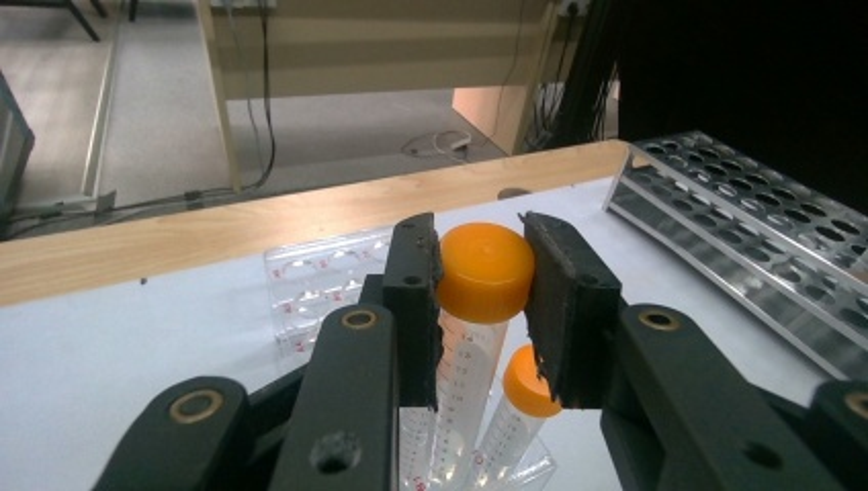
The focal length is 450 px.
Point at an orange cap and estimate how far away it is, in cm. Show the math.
Pixel: (484, 287)
Edge pixels: (445, 273), (533, 273)
Span in the image = 533 - 445 = 88 px
Real span ≈ 2.0 cm
Depth = focal length · real span / span in the image = 450 · 2.0 / 88 = 10.2 cm
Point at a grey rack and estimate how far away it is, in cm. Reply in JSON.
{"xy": [727, 224], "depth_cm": 36.4}
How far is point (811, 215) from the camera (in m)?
0.331
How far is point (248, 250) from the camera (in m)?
0.365
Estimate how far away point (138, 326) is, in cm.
27.4
